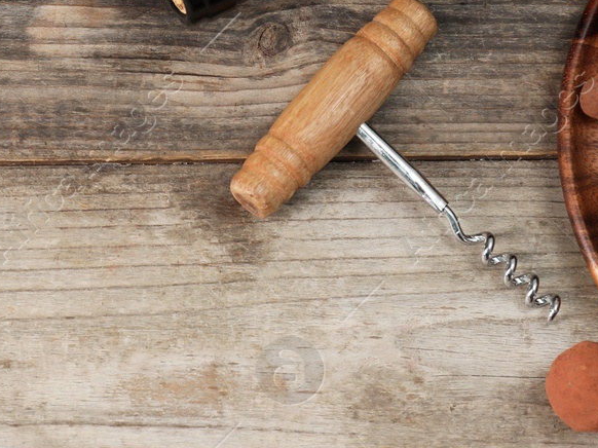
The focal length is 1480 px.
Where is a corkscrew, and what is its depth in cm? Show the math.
Location: (348, 116)
Endpoints: (309, 83), (553, 316)
Apparent span = sqrt((553 - 309)**2 + (316 - 83)**2) = 337 px
True span ~ 12.7 cm
Depth = focal length * true span / apparent span = 1480 * 12.7 / 337 = 55.8 cm
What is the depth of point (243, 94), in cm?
58.9
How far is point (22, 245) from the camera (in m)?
0.582
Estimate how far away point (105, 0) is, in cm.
59.6
